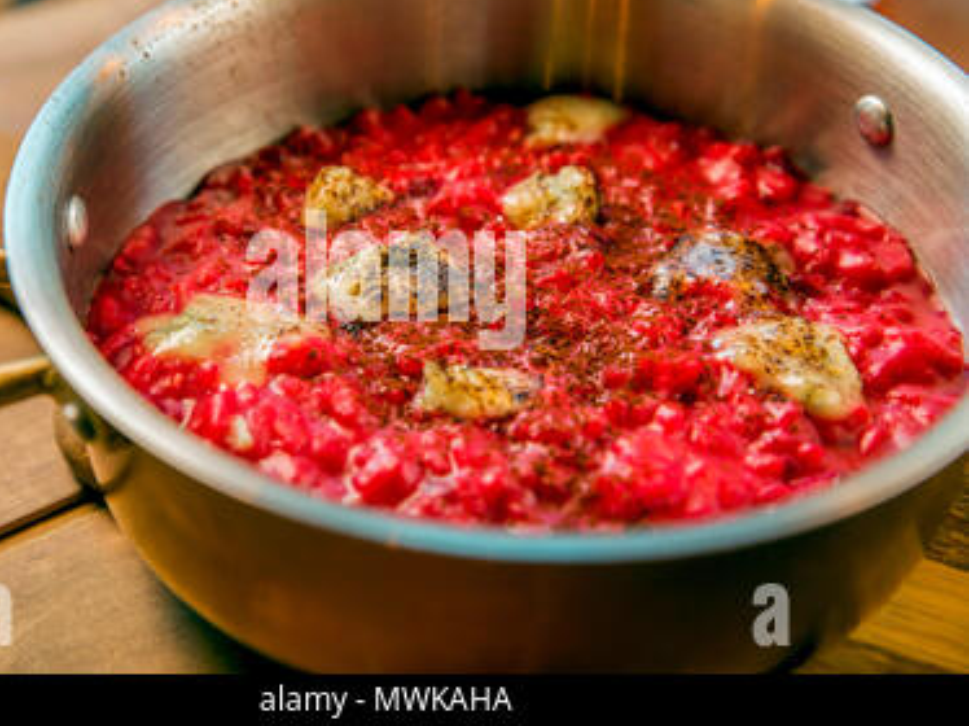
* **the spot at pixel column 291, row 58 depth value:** 38.2 centimeters
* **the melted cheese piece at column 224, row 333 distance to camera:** 31.9 centimeters
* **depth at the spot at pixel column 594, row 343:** 32.7 centimeters
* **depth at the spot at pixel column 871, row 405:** 31.9 centimeters
